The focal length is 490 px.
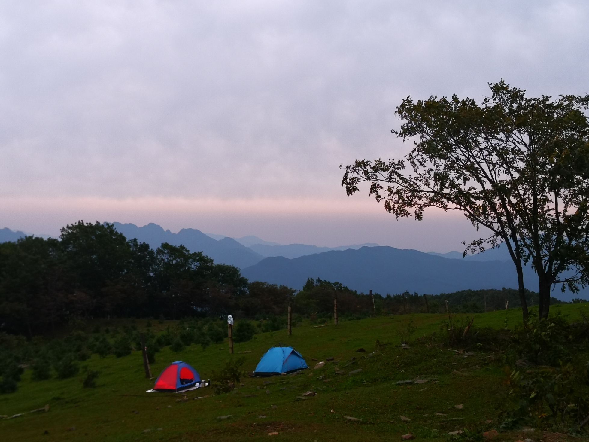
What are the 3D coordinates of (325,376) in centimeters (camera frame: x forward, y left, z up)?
(1604, -100, -507)

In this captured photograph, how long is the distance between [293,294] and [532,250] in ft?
155

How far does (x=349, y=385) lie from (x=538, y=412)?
7771 millimetres

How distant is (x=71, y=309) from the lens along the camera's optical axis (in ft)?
168

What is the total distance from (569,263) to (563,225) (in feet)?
3.82

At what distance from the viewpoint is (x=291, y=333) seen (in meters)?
28.4

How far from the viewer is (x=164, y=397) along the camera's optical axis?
665 inches

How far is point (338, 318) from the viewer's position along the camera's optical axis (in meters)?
35.8

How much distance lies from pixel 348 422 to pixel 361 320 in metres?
24.3

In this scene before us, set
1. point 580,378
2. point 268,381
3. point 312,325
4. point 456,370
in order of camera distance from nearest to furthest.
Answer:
point 580,378 < point 456,370 < point 268,381 < point 312,325

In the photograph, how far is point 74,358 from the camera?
27.9 meters

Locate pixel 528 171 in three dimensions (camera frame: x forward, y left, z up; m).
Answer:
(14.91, -7.11, 1.51)

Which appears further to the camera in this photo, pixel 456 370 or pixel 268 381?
pixel 268 381

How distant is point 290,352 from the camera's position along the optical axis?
1898 cm

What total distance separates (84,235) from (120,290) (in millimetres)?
9087

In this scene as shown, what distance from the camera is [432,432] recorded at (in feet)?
28.9

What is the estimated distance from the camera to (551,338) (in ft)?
42.0

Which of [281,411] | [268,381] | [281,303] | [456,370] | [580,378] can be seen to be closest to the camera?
[580,378]

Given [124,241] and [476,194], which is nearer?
[476,194]

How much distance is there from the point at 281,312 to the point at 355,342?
33855mm

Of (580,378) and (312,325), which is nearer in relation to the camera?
(580,378)

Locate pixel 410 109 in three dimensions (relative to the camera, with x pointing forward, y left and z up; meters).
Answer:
(16.28, -3.85, 3.69)

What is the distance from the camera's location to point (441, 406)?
36.5 feet
